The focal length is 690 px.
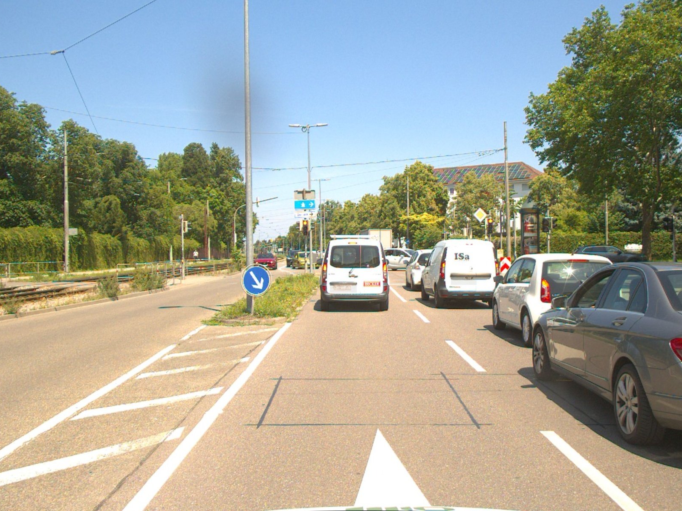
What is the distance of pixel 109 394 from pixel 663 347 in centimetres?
549

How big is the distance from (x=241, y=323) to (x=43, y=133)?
4750cm

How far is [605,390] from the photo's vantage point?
648 centimetres

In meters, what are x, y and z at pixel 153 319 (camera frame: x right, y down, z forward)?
(-4.38, 1.42, 16.23)

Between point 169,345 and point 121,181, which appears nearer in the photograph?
point 169,345

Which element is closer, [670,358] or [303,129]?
[670,358]

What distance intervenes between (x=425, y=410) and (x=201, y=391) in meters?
2.47

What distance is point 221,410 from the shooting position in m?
6.59

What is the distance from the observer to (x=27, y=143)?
52508 millimetres

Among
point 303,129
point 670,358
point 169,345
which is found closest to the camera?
point 670,358

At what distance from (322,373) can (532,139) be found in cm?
4774

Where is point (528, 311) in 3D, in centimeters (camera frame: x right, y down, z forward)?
(305, 86, 1113)

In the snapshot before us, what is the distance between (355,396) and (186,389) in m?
1.94

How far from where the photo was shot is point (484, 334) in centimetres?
1250

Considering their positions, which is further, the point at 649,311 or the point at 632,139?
the point at 632,139

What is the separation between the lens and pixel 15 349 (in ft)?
38.4

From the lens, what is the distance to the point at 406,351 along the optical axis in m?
10.4

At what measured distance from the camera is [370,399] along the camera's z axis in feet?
23.6

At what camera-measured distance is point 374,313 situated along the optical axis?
54.5 feet

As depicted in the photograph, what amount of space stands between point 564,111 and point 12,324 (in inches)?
1705

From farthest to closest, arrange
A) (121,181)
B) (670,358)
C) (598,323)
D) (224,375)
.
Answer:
(121,181)
(224,375)
(598,323)
(670,358)

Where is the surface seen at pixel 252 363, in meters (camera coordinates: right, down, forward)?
(-1.21, 1.41, 9.46)

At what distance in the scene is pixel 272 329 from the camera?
13366mm
